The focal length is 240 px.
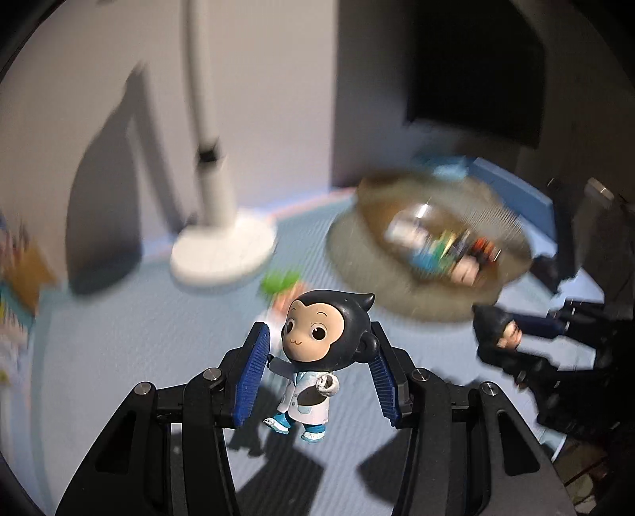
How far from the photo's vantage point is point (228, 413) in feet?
0.201

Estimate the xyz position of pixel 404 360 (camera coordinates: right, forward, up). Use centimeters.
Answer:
(3.6, 8.8, -3.9)

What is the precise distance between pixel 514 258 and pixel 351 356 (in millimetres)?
313

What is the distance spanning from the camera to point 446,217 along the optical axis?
0.379 m

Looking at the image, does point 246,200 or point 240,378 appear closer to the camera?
point 240,378

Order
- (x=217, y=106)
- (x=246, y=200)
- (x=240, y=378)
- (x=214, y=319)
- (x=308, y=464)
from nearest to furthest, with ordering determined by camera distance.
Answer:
(x=240, y=378), (x=308, y=464), (x=214, y=319), (x=217, y=106), (x=246, y=200)

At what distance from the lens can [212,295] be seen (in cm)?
26.9

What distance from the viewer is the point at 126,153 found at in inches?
10.02

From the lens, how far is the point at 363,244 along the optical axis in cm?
33.5

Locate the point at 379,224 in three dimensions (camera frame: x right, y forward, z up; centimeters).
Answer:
(9.3, 33.8, 5.8)

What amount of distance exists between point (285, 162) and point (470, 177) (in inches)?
19.70

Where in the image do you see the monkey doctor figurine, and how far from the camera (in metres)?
[317,349], 0.093 metres

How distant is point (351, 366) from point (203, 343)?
0.149m

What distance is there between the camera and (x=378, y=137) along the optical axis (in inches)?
17.97

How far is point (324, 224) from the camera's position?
370 millimetres

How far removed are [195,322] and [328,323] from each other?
203mm

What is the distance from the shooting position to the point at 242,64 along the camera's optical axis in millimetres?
258

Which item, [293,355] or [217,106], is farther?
[217,106]
